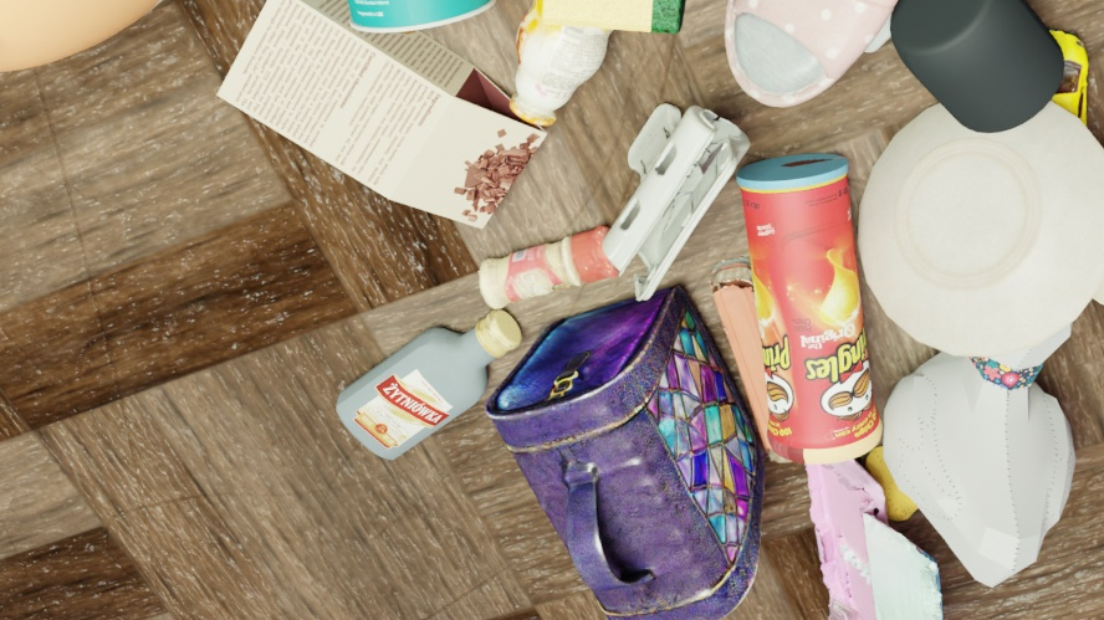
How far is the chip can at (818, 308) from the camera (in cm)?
84.1
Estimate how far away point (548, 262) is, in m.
0.862
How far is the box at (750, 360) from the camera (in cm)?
91.1
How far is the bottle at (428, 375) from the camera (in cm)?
92.9
